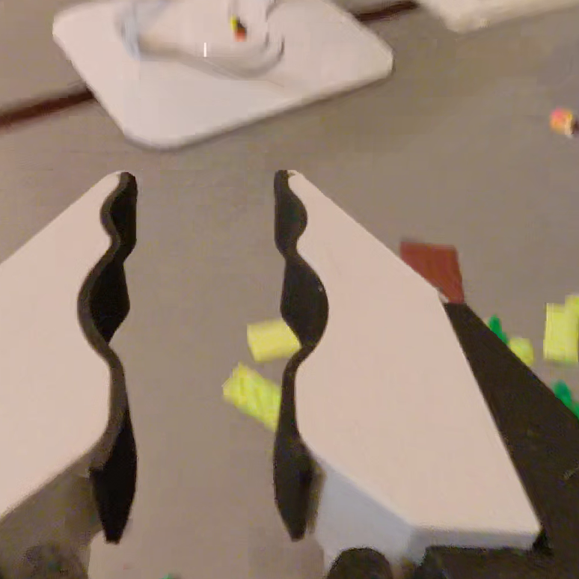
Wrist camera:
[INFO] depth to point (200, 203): 13.8 in
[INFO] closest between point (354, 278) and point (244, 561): point (354, 278)
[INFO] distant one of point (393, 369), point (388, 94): point (388, 94)
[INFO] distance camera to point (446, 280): 13.7 in
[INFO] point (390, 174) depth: 15.5 in
